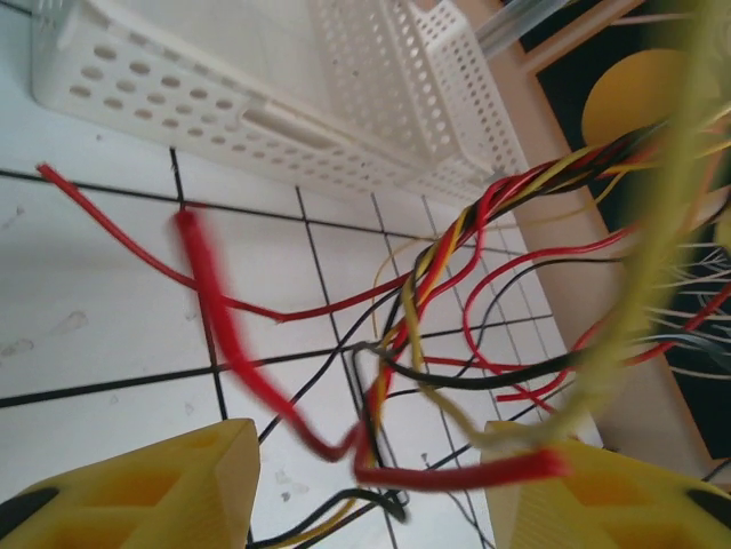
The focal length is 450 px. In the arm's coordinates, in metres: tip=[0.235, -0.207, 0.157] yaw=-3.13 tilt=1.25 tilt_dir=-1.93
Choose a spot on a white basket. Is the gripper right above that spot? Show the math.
White basket: at (328, 96)
Going straight down, the gripper lands at: (90, 512)
Gap right in the picture ≈ 0.085 m
Gap up in the picture ≈ 0.358 m
Picture right, in the arm's axes = (cos(yaw), sin(yaw)) = (cos(-3.13), sin(-3.13)) = (-1.000, -0.012)
Picture up, in the arm's axes = (-sin(yaw), cos(yaw)) = (0.012, -1.000)
Move = gap right × picture right + gap up × picture up = 0.085 × (-1.000, -0.012) + 0.358 × (0.012, -1.000) = (-0.081, -0.359) m
Goal = tip + move = (0.235, -0.207) + (-0.081, -0.359) = (0.154, -0.566) m
Distance to move = √((-0.081)² + (-0.359)²) = 0.368 m
Lined up (within 0.02 m)? 0.368 ≥ 0.02, so no
